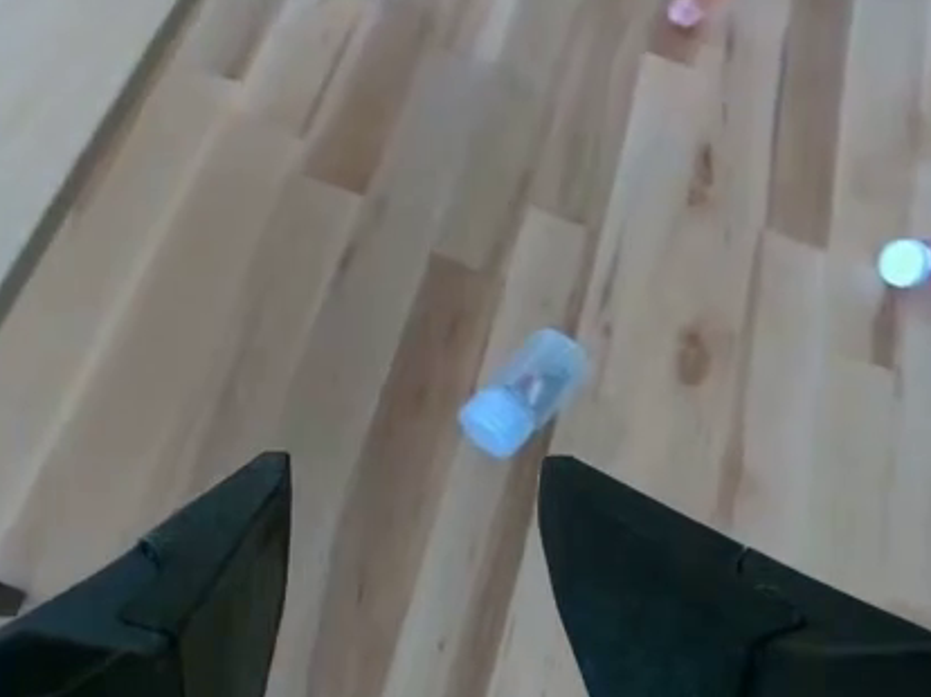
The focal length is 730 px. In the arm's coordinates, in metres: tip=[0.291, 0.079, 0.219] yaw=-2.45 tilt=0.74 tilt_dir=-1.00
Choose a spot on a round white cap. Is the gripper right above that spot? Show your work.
Round white cap: at (495, 417)
Going straight down, the gripper lands at: (331, 605)
Gap right in the image ~ 0.073 m
Gap up in the image ~ 0.081 m
Image right, in the arm's axes = (cos(yaw), sin(yaw)) = (cos(-2.45), sin(-2.45)) = (-0.770, -0.638)
Image up, in the arm's axes = (-sin(yaw), cos(yaw)) = (0.638, -0.770)
Move = gap right * image right + gap up * image up = 0.073 * (-0.770, -0.638) + 0.081 * (0.638, -0.770) = (-0.005, -0.109) m
New position = tip + move = (0.291, 0.079) + (-0.005, -0.109) = (0.286, -0.030) m
Length of the move = sqrt((-0.005)**2 + (-0.109)**2) = 0.109 m
Lined up (within 0.02 m)? 0.109 >= 0.02, so no
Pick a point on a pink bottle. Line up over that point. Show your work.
Pink bottle: at (914, 259)
Going straight down, the gripper lands at: (331, 605)
Gap right in the image ~ 0.324 m
Gap up in the image ~ 0.183 m
Image right, in the arm's axes = (cos(yaw), sin(yaw)) = (cos(-2.45), sin(-2.45)) = (-0.770, -0.638)
Image up, in the arm's axes = (-sin(yaw), cos(yaw)) = (0.638, -0.770)
Move = gap right * image right + gap up * image up = 0.324 * (-0.770, -0.638) + 0.183 * (0.638, -0.770) = (-0.133, -0.348) m
New position = tip + move = (0.291, 0.079) + (-0.133, -0.348) = (0.158, -0.269) m
Length of the move = sqrt((-0.133)**2 + (-0.348)**2) = 0.373 m
Lined up before the move (within 0.02 m)? 0.373 >= 0.02, so no
